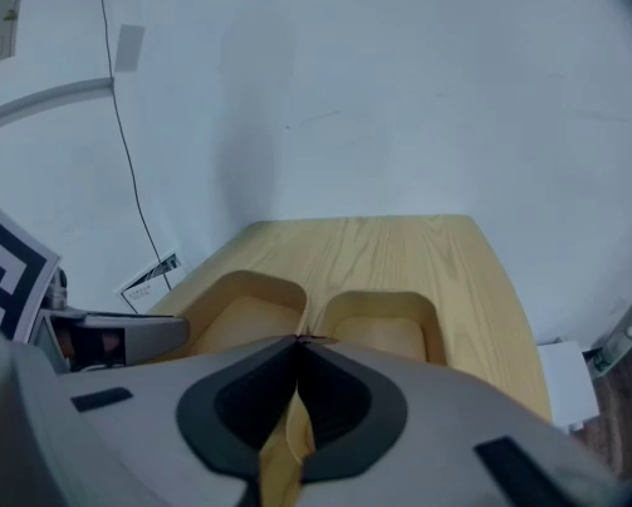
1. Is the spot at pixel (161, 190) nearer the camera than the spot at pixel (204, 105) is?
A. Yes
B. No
B.
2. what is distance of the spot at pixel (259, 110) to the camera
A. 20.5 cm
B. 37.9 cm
B.
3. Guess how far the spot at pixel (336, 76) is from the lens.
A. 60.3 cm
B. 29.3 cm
B.
